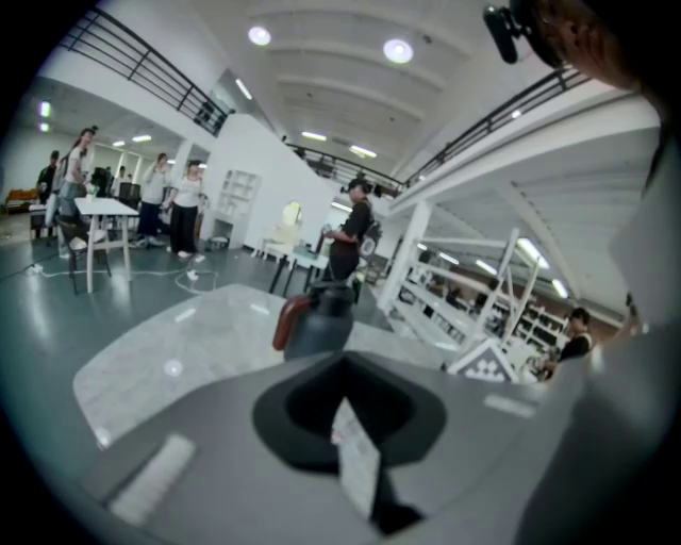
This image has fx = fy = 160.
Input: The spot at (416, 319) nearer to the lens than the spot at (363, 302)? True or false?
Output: True
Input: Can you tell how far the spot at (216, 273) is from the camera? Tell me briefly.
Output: Depth: 2.00 metres.
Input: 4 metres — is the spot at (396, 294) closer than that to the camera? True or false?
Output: True
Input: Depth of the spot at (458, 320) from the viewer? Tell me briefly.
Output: I'd estimate 1.37 metres.
